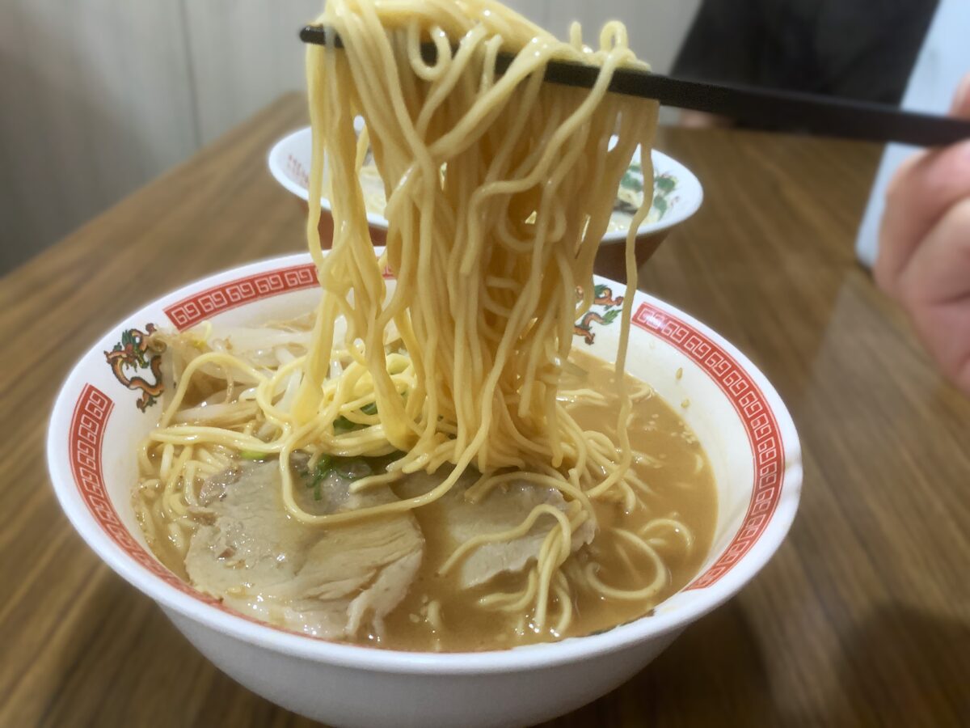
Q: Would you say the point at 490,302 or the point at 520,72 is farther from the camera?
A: point at 490,302
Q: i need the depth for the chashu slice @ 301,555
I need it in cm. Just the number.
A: 29.9
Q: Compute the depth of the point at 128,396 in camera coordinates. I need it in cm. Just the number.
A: 32.5
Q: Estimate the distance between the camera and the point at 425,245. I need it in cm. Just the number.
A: 28.1
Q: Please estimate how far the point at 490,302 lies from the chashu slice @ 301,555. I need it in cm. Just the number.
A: 9.4
